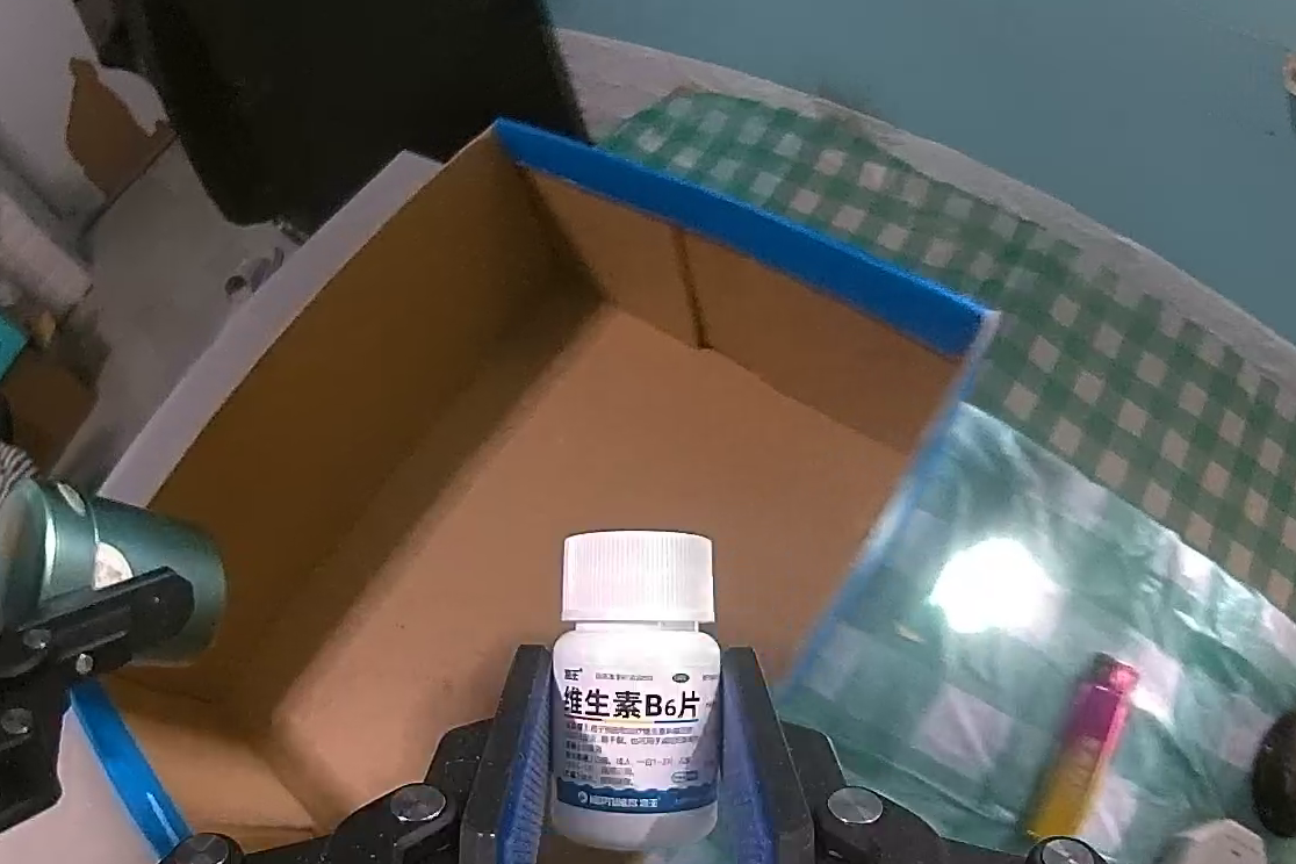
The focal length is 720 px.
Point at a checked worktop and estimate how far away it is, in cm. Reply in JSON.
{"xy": [1186, 553], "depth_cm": 24.7}
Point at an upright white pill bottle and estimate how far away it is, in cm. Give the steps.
Position in the image: (636, 686)
Edges: (551, 688), (719, 692)
Size in pixels = √((719 − 551)² + (692 − 688)²) = 168 px
Real size ≈ 2.5 cm
Distance from the camera = focal length × real size / size in pixels = 720 × 2.5 / 168 = 10.7 cm
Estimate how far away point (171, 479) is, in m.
0.241
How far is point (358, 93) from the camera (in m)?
0.831
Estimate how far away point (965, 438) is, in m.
0.292
